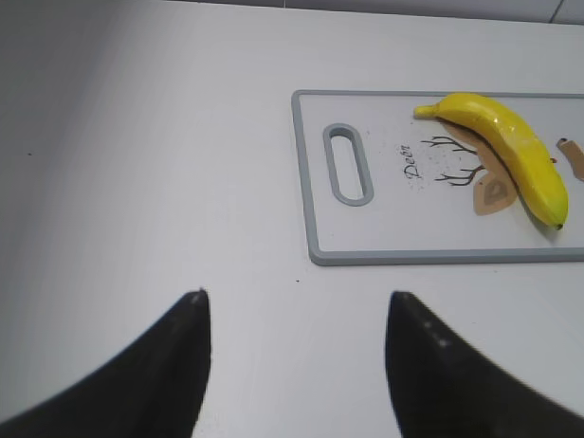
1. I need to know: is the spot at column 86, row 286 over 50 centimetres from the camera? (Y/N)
N
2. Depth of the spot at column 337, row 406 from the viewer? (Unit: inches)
Somewhere near 12.8 inches.
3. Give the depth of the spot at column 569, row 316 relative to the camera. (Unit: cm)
The camera is 38.6 centimetres from the spot at column 569, row 316.
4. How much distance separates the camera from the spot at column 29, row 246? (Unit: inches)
The camera is 14.9 inches from the spot at column 29, row 246.
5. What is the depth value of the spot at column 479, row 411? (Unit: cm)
Maybe 7.0 centimetres.
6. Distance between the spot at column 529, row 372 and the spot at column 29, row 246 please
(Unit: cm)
Straight line: 39.9 centimetres.
